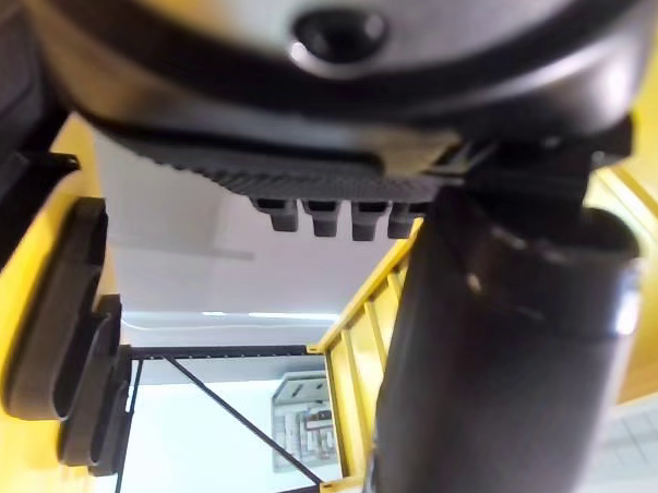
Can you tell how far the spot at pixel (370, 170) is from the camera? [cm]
6.3 cm
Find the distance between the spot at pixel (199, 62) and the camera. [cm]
4.9 cm
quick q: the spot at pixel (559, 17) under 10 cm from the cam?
Yes
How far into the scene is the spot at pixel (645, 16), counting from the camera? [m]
0.037 m
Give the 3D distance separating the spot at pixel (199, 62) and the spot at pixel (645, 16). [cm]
5.7 cm
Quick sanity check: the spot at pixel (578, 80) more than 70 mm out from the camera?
No
